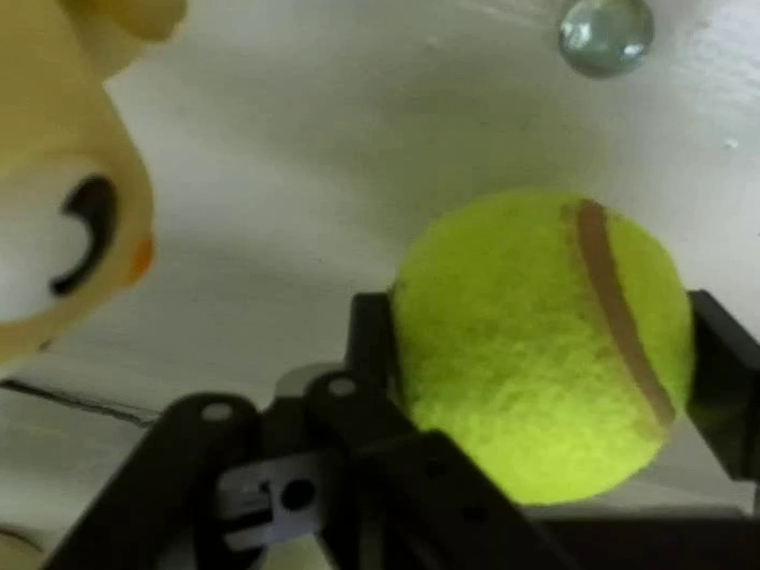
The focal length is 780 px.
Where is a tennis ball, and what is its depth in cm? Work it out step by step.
Pixel: (541, 306)
Edges: (400, 363), (692, 328)
Size in pixels = sqrt((692 - 400)^2 + (363 - 328)^2) = 294 px
True size: about 5.3 cm
Depth = focal length * true size / size in pixels = 780 * 5.3 / 294 = 14.1 cm
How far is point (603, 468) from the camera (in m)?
0.14
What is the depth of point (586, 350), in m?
0.13
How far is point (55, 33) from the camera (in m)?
0.10
